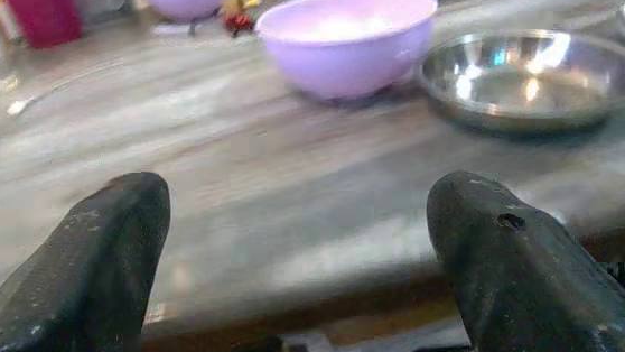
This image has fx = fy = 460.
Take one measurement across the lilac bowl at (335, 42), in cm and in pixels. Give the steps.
Physical size ≈ 12.1 cm
Endpoints: (263, 42), (429, 42)
Size in the image = 429 - 263 = 166 px
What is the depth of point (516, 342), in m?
0.069
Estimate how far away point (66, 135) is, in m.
0.388
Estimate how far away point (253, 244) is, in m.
0.234
